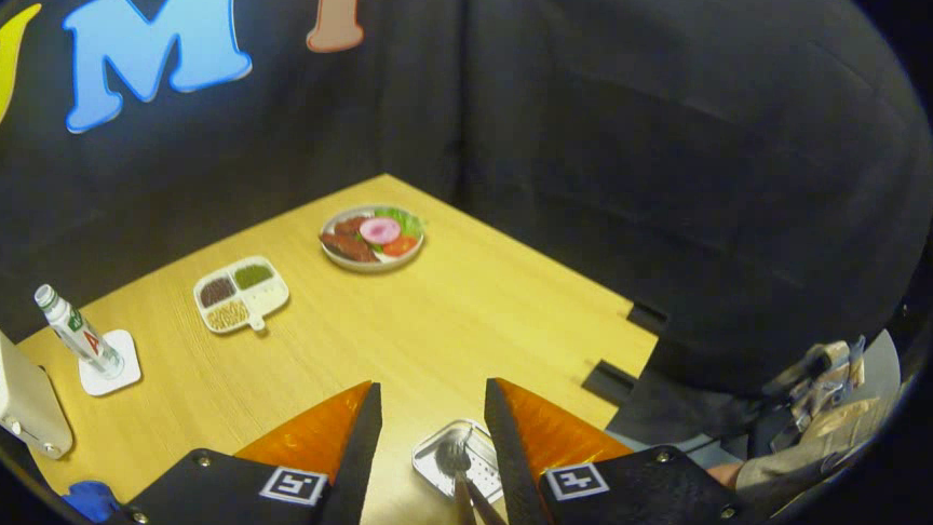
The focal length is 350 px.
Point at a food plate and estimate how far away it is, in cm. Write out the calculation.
Position in the image: (370, 233)
Edge pixels: (321, 242), (425, 235)
Span in the image = sqrt((425 - 321)^2 + (242 - 235)^2) = 104 px
Real span ≈ 20.8 cm
Distance from the camera = focal length * real span / span in the image = 350 * 20.8 / 104 = 70.0 cm
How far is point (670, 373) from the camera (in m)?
1.035
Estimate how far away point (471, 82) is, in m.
0.851
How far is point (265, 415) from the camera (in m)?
0.366
